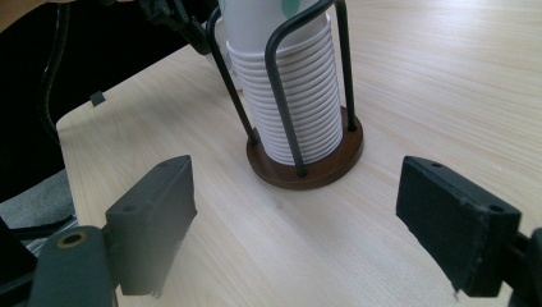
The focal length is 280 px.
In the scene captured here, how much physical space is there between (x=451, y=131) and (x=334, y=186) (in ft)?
0.360

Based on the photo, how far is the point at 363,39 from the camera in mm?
367

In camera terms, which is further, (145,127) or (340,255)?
(145,127)

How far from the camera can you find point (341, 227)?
19.7 cm

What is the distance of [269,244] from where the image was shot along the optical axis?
0.663ft

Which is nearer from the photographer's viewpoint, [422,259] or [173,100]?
[422,259]

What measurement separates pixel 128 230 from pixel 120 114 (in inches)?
15.40

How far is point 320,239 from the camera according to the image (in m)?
0.195

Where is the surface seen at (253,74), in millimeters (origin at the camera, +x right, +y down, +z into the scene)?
(-11, -51, 180)

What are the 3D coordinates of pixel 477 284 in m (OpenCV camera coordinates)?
(0.051, 0.032, 0.068)

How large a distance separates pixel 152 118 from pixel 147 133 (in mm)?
32

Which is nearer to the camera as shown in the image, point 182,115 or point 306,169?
point 306,169

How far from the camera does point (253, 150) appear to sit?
0.846ft

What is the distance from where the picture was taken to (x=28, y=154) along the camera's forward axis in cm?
106.9

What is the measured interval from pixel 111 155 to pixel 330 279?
0.291 m

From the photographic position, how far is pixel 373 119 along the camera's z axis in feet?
0.859

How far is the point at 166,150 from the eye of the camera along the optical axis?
0.312 meters

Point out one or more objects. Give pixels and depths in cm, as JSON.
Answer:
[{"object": "cup holder", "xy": [306, 109], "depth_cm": 19.3}]
